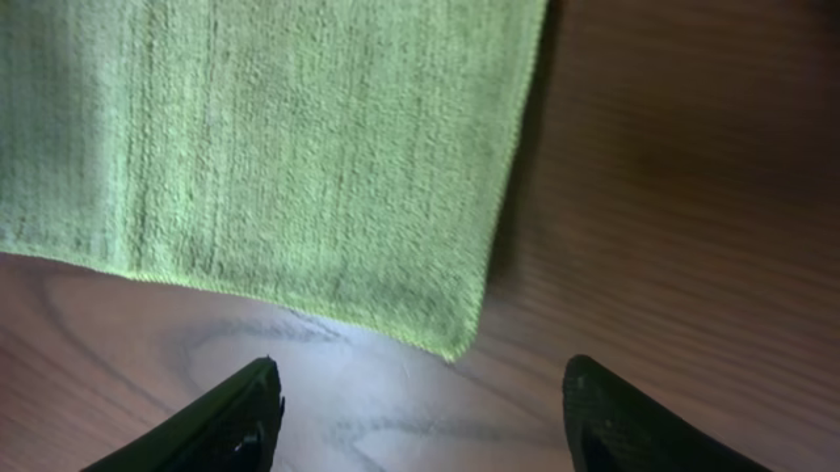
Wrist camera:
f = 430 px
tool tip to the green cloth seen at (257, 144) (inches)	5
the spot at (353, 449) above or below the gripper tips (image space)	below
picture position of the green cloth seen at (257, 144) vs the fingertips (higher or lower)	higher
